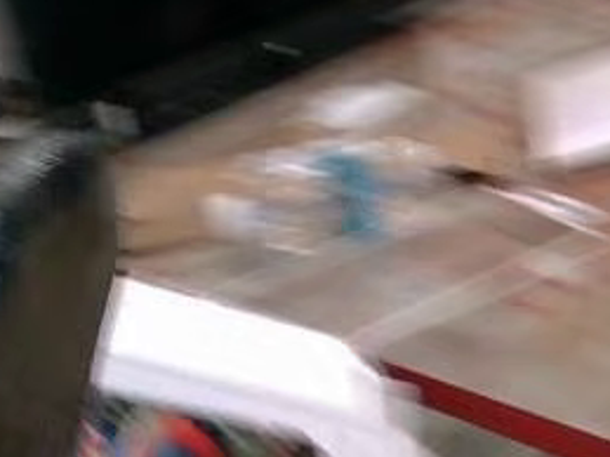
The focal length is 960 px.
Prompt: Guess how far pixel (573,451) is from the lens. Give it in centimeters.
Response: It's 35.0 centimeters away.

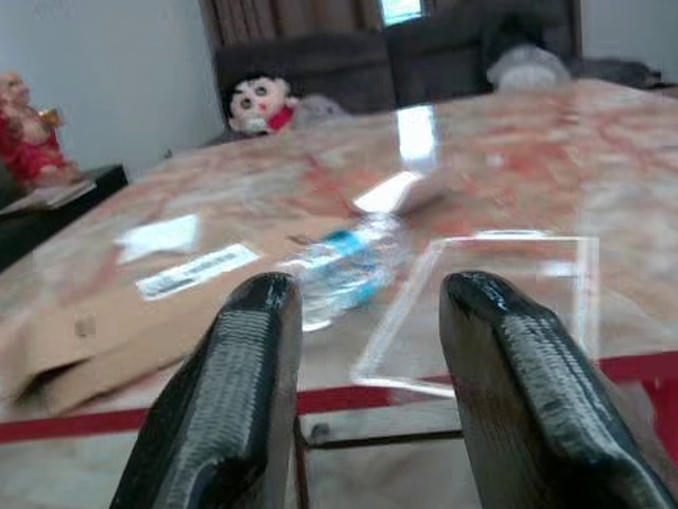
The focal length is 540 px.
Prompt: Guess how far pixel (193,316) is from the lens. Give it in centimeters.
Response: It's 39.2 centimeters away.

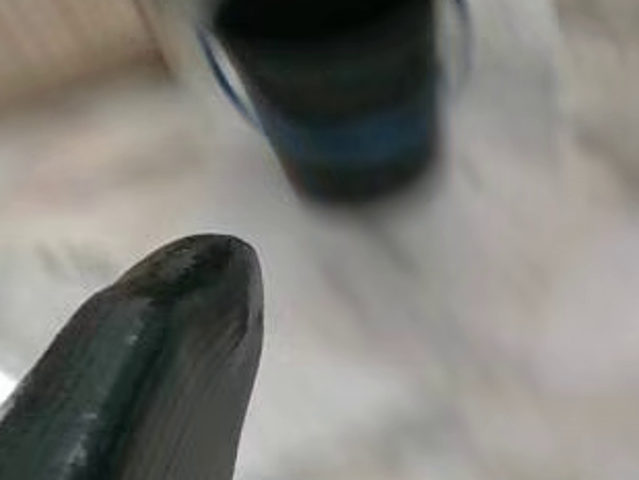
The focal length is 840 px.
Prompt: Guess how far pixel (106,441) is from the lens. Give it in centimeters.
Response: It's 6.2 centimeters away.

